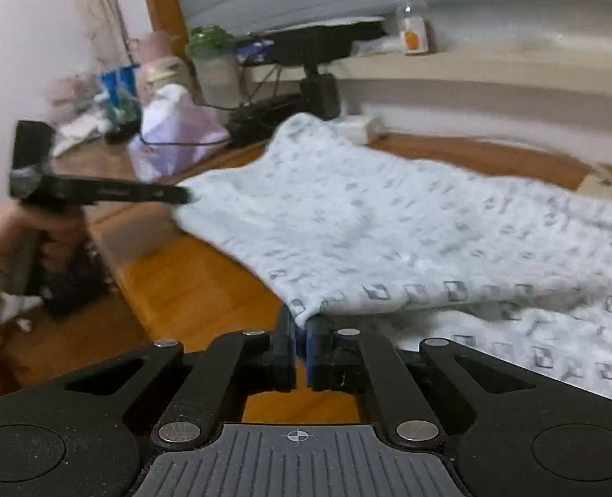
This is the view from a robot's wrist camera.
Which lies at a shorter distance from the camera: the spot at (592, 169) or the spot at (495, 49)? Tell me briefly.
The spot at (592, 169) is the nearer one.

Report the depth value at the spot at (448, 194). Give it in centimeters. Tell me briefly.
33.8 centimetres from the camera.

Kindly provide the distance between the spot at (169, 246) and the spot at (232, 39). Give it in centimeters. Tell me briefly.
~49.6 centimetres

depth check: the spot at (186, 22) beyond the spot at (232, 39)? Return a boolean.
true

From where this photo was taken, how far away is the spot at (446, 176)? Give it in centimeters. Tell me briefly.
Roughly 36.1 centimetres.

